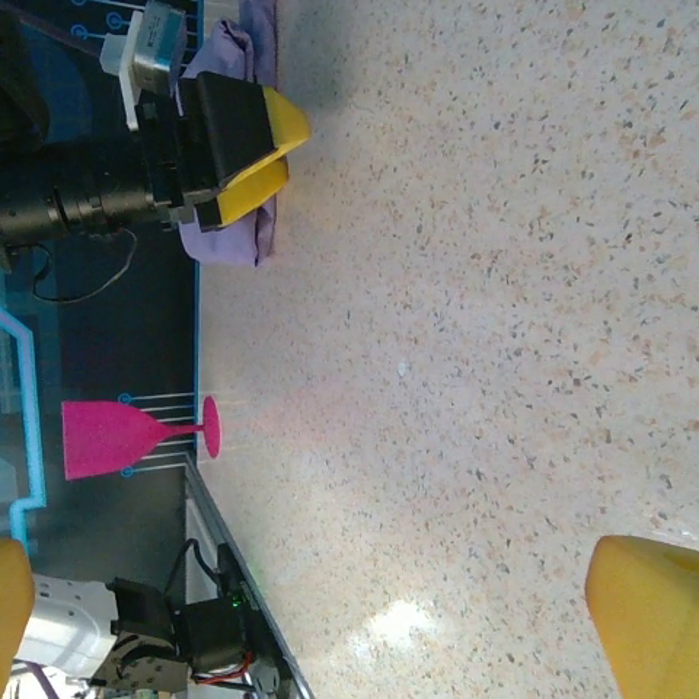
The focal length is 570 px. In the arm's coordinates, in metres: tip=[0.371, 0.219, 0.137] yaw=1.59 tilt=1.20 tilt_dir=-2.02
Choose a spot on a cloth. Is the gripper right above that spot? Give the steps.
Cloth: at (241, 50)
Spot straight below the gripper: right of the picture
Offset right in the picture ≈ -0.348 m
Offset up in the picture ≈ 0.267 m
Picture right, in the arm's axes = (cos(yaw), sin(yaw)) = (cos(1.59), sin(1.59)) = (-0.019, 1.000)
Picture up, in the arm's axes = (-sin(yaw), cos(yaw)) = (-1.000, -0.019)
Move = offset right · picture right + offset up · picture up = -0.348 · (-0.019, 1.000) + 0.267 · (-1.000, -0.019) = (-0.260, -0.353) m
Goal = tip + move = (0.371, 0.219) + (-0.260, -0.353) = (0.111, -0.134) m
Length of the move = √((-0.260)² + (-0.353)²) = 0.438 m
Lined up (within 0.02 m)? 0.438 ≥ 0.02, so no
